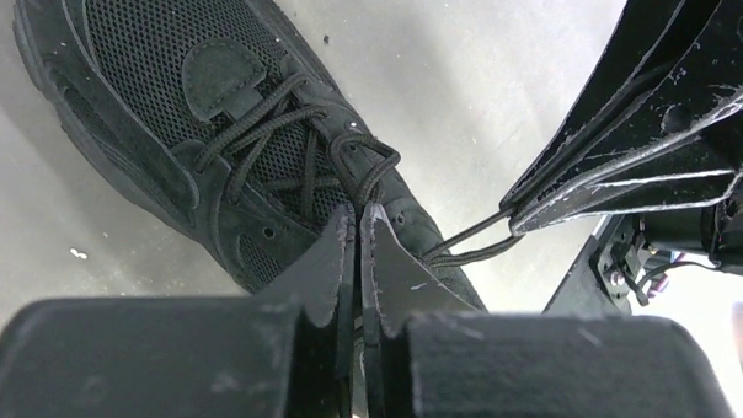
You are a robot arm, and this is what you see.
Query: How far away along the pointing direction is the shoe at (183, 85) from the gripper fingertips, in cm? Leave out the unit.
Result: 3.2
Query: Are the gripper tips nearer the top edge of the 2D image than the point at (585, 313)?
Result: yes
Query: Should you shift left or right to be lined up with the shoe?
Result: left
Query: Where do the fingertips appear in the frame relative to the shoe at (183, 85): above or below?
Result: below
